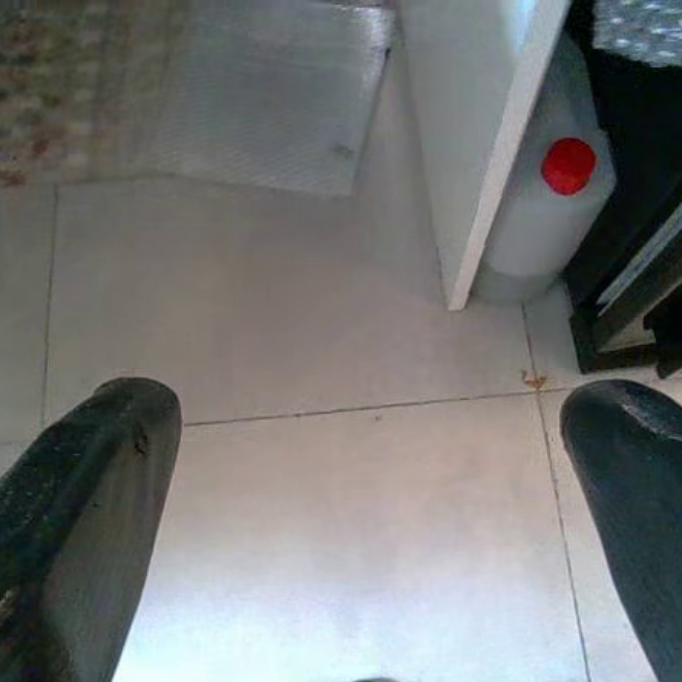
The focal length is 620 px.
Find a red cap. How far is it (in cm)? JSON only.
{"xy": [567, 164], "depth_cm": 49.9}
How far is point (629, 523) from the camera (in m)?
0.083
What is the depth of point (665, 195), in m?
0.475
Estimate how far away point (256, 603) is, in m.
0.641
